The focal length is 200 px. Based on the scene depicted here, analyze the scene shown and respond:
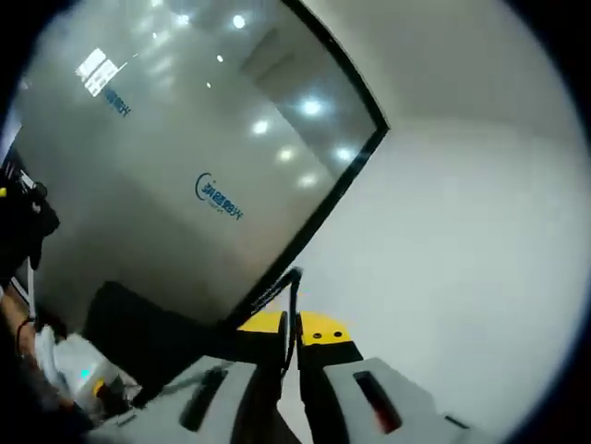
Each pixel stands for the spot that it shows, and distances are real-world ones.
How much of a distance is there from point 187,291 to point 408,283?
90.4cm

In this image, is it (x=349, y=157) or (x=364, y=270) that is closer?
(x=364, y=270)

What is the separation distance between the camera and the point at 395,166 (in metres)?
0.899

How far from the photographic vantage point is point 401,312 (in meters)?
0.506

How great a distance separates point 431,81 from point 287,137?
0.919 meters

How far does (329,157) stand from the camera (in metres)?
0.974

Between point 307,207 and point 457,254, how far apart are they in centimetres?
72.7

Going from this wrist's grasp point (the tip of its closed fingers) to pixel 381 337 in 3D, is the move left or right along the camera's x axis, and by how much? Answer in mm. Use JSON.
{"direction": "right", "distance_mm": 266}

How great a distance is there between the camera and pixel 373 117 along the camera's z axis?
1.083 meters

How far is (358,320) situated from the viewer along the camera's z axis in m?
0.583

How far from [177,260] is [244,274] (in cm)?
32.8

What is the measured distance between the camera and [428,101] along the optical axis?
0.798 metres

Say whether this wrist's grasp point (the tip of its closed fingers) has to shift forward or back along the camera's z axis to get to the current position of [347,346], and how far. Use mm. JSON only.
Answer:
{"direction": "back", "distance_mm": 58}

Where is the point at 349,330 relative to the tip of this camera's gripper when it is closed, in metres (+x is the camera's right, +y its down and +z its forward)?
(0.178, 0.322, 0.449)

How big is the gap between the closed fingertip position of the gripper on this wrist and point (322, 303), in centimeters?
65.2

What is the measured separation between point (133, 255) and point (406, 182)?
124.9 cm

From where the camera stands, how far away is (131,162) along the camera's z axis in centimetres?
50.3

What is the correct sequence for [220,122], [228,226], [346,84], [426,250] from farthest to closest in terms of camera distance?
[346,84]
[228,226]
[220,122]
[426,250]

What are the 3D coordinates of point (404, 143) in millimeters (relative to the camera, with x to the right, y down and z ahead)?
(646, -456, 955)

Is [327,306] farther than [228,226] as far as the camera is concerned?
No

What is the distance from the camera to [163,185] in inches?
23.72

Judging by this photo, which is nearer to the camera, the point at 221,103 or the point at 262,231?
the point at 221,103

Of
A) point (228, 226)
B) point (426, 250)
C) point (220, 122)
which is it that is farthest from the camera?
point (228, 226)

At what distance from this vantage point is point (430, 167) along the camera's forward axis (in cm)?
74.0

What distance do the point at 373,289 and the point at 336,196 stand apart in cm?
55.9

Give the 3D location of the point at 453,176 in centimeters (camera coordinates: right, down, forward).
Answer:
(70.1, -19.8, 62.8)

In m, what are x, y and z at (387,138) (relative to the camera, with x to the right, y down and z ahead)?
(0.602, -0.537, 1.080)
